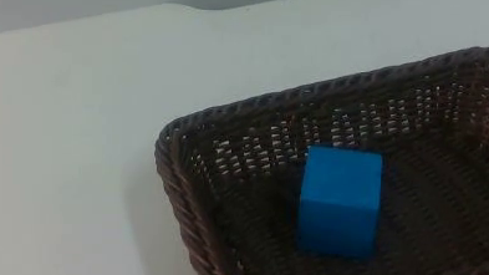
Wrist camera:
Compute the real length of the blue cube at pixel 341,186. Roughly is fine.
7 cm

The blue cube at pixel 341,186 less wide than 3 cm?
nope

